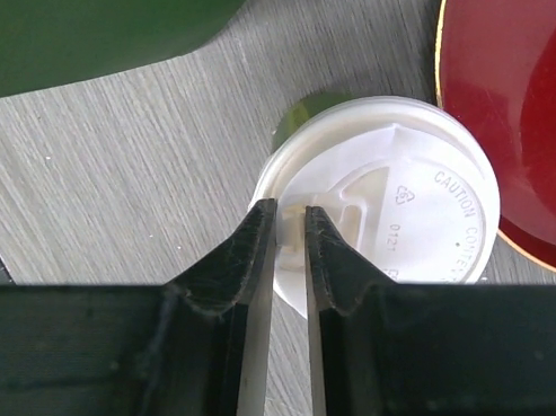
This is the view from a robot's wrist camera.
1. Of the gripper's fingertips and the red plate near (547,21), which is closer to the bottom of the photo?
The gripper's fingertips are nearer the bottom of the photo than the red plate near (547,21).
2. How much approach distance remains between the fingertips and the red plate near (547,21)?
Around 5.4 in to go.
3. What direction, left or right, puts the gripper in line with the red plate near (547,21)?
Right.
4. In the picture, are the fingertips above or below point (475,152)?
In the picture, the fingertips are below point (475,152).
